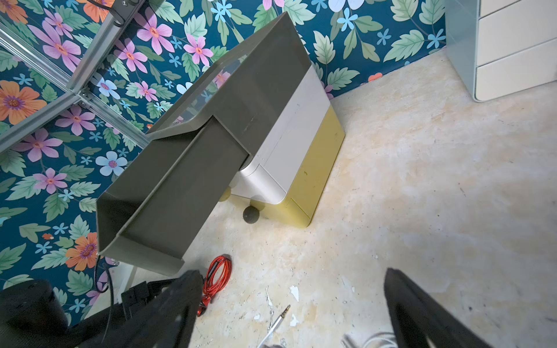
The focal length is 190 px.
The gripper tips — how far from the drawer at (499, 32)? 12.9 inches
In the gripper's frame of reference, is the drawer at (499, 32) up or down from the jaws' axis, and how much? 4.7 inches up
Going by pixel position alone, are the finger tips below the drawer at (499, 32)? yes
